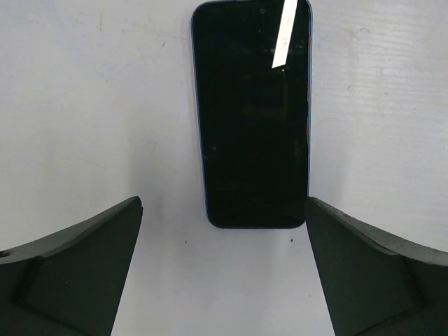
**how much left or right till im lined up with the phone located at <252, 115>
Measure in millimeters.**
18 millimeters right

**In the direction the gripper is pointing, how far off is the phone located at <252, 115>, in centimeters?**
5.5 centimeters

